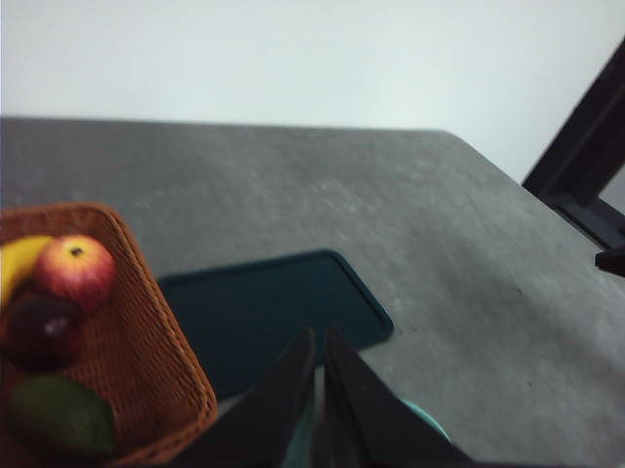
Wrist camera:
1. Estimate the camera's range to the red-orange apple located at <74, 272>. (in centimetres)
The camera is separated from the red-orange apple located at <74, 272> by 39.5 cm.
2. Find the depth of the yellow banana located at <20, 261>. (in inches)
From where the picture was taken, the yellow banana located at <20, 261> is about 16.3 in away.
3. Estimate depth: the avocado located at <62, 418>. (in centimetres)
The avocado located at <62, 418> appears at a camera distance of 32.4 cm.
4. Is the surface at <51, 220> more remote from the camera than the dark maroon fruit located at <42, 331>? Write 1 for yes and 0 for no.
1
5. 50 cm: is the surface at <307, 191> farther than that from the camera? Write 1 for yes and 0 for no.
1
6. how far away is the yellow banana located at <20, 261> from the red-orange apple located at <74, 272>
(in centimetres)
The real-world distance between the red-orange apple located at <74, 272> and the yellow banana located at <20, 261> is approximately 6.4 cm.
